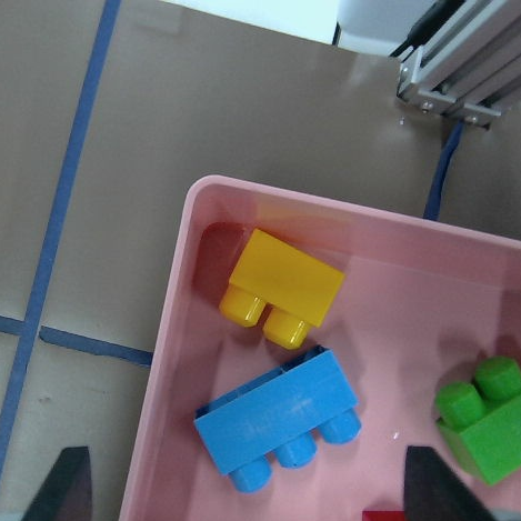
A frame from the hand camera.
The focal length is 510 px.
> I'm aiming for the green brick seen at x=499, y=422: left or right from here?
Right.
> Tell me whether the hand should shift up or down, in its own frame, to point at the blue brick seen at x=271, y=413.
Down.
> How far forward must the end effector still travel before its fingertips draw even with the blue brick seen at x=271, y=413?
About 5.9 inches.
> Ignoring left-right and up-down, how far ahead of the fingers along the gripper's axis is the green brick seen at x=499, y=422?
About 6.0 inches.
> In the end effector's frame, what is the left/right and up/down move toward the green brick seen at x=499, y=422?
Right by 6.4 inches, then down by 2.2 inches.
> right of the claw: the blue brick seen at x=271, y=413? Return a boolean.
True
